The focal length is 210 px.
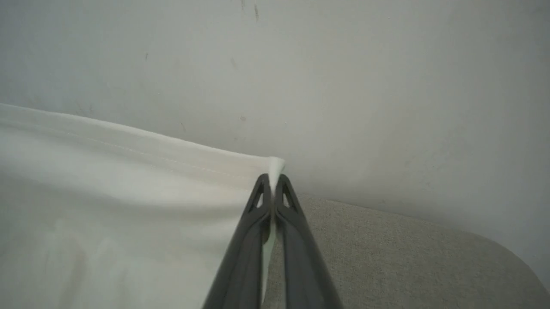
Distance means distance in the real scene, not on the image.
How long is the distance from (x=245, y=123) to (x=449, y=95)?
26.8 cm

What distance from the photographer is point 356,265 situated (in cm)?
22.9

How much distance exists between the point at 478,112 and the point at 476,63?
6.5 centimetres

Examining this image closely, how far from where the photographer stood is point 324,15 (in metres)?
0.212

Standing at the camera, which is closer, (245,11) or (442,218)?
(245,11)

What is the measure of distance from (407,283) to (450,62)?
23.6cm

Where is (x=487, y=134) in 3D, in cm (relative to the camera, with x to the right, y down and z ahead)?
(26.8, -2.4, 25.6)

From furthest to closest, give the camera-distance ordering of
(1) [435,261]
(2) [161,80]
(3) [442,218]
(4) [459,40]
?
(3) [442,218] > (2) [161,80] > (1) [435,261] > (4) [459,40]

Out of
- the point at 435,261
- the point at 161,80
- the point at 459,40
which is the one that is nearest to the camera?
the point at 459,40

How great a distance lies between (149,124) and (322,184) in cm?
34.7

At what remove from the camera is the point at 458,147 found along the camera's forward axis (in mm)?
278

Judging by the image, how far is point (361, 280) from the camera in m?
0.218

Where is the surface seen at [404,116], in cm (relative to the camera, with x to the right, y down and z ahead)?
(16.6, -4.8, 26.7)

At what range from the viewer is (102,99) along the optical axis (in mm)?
385

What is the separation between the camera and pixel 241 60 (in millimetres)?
268

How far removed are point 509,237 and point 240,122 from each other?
538mm

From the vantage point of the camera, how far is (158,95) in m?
0.344

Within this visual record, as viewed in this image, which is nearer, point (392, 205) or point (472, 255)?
point (472, 255)

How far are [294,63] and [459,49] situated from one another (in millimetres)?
168

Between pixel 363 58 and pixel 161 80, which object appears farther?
pixel 161 80

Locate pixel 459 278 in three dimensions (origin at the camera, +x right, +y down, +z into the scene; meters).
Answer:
(0.209, 0.140, 0.229)

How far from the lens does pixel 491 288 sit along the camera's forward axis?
0.733ft

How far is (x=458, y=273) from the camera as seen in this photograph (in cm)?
23.3
